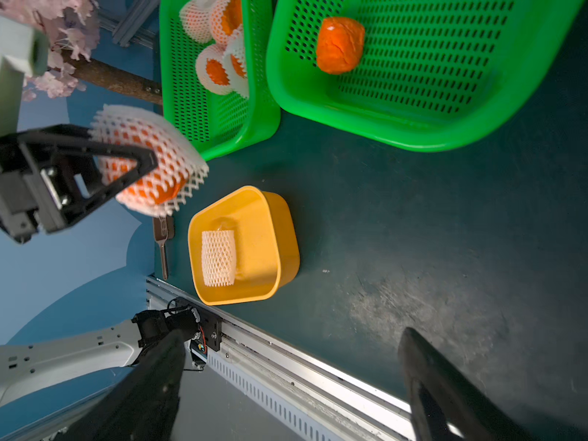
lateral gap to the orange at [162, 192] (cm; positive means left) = 11.7
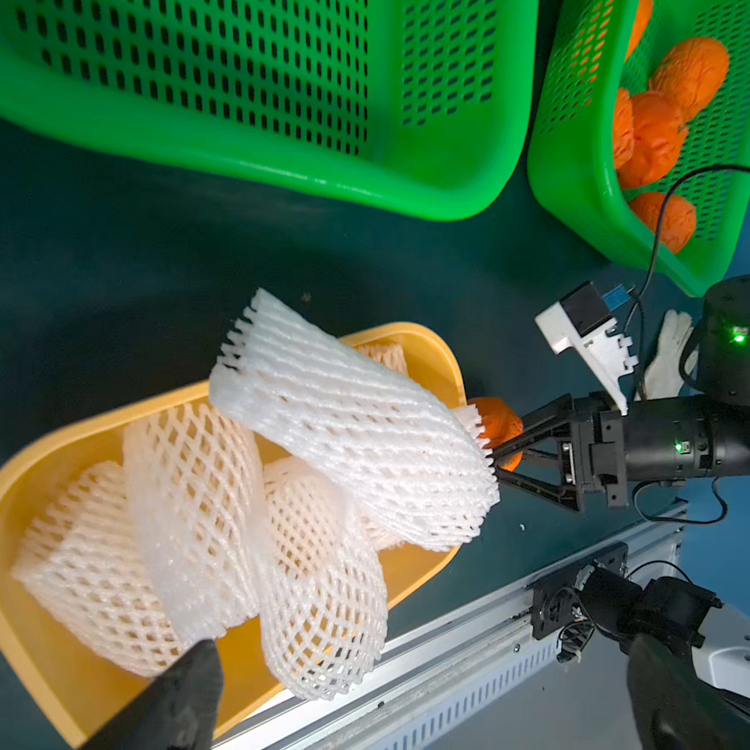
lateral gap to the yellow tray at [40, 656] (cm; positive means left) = 15.6
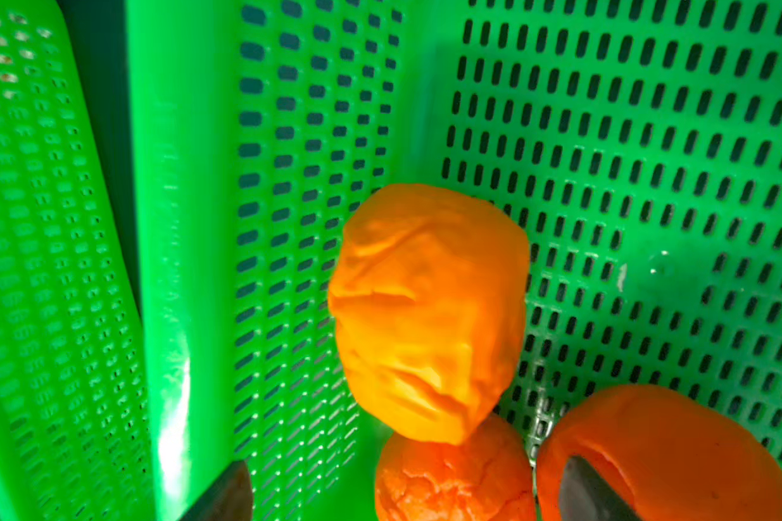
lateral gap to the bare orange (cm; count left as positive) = -1.9
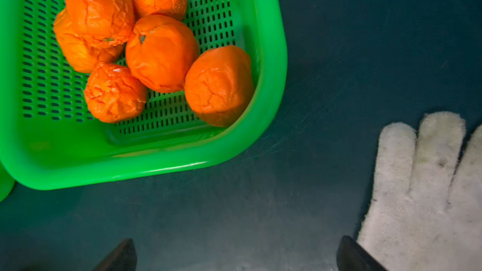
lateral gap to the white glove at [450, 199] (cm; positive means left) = -17.8
